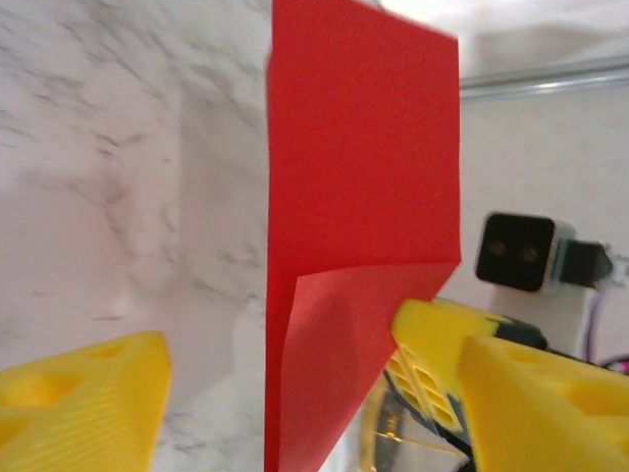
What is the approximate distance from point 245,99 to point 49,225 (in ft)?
0.55

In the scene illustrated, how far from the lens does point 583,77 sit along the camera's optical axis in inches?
24.35

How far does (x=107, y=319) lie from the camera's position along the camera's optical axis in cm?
20.7

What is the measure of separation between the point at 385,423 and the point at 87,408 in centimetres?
58.1

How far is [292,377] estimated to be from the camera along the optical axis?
0.444 feet

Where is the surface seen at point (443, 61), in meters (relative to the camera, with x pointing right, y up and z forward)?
(0.055, 0.075, 0.169)

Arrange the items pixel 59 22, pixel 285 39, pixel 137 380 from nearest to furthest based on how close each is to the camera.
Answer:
pixel 137 380 → pixel 285 39 → pixel 59 22

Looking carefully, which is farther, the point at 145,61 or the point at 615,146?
the point at 615,146

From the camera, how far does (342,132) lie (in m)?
0.14

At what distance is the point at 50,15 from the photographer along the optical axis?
17.5 centimetres

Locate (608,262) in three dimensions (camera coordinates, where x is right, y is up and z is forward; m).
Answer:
(0.151, -0.014, 0.204)

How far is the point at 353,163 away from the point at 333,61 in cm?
3.7

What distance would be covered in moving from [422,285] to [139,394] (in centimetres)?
12.1

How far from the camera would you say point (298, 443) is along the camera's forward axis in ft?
0.46

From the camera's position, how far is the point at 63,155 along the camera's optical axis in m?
0.18

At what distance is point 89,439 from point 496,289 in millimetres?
215

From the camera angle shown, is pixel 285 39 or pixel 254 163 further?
pixel 254 163

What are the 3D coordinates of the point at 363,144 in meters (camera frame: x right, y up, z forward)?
(0.018, 0.034, 0.149)

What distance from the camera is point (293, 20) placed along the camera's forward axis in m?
0.13

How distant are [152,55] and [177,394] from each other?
20.5 centimetres

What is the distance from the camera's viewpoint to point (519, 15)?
0.53 meters

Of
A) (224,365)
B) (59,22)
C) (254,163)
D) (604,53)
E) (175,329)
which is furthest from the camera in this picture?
(604,53)

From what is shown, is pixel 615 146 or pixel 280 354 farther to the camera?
pixel 615 146
